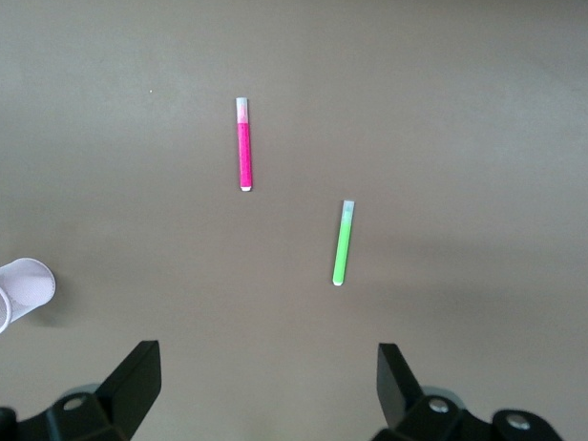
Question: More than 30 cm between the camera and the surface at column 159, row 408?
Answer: Yes

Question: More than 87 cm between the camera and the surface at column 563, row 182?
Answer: No

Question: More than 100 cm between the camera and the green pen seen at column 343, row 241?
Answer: No

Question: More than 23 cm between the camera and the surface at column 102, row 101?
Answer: Yes

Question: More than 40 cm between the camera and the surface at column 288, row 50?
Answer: Yes

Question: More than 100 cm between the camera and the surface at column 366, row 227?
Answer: No

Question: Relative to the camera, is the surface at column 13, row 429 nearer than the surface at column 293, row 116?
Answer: Yes

